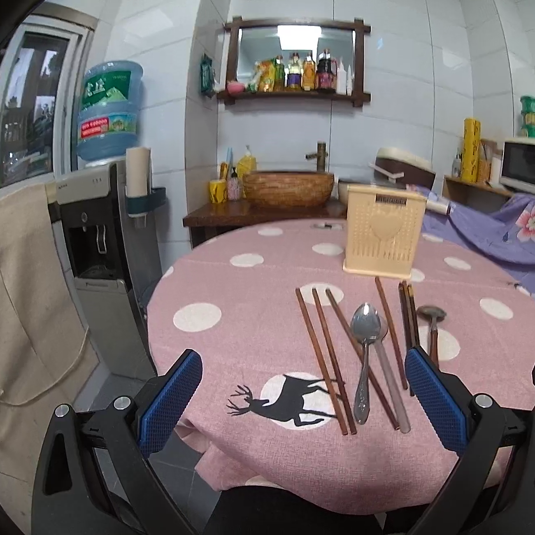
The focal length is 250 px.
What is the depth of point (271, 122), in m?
1.110
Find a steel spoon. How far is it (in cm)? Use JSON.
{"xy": [365, 324], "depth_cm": 29.0}
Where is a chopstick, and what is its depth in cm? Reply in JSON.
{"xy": [298, 294], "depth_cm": 38.4}
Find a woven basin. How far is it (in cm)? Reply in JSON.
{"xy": [266, 188], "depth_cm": 87.1}
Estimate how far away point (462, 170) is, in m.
1.092
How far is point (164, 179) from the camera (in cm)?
84.6
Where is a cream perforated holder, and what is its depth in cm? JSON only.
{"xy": [385, 218], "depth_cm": 40.4}
